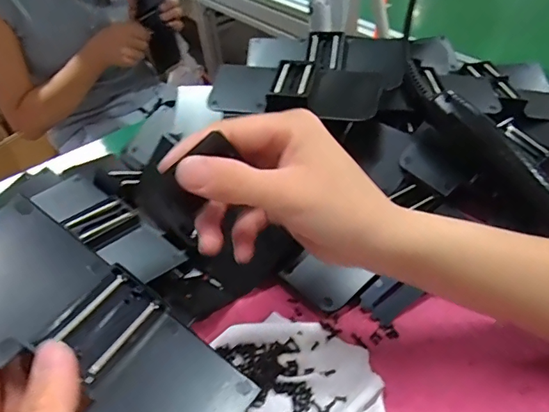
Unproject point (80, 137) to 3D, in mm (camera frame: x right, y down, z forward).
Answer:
(-391, -138, 942)

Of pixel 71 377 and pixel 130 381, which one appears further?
pixel 130 381

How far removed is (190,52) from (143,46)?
3.632ft

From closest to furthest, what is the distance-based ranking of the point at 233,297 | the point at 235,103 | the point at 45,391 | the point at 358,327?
the point at 45,391
the point at 358,327
the point at 233,297
the point at 235,103

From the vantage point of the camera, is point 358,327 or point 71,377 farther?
point 358,327

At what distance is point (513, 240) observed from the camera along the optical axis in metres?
0.271

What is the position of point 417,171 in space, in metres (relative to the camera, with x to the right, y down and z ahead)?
(0.135, -0.033, 0.440)

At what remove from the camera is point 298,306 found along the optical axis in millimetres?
383

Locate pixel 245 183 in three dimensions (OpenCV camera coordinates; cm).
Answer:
(-1.4, -1.1, 23.0)

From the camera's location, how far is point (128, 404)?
8.67 inches

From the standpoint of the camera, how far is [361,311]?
37.3 cm

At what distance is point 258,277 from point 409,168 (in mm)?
177

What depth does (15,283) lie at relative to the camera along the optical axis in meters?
0.228

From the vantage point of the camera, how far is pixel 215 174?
0.229 meters

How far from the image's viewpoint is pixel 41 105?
0.820 m

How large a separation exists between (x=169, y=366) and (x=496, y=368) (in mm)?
230

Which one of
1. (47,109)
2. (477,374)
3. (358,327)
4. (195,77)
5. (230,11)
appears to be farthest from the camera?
(195,77)

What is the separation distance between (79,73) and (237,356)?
25.50 inches

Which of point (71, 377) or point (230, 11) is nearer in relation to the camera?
point (71, 377)

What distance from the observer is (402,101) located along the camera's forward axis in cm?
48.3

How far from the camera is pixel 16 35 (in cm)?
79.2

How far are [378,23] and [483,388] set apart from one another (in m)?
0.580

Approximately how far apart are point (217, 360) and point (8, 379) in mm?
99
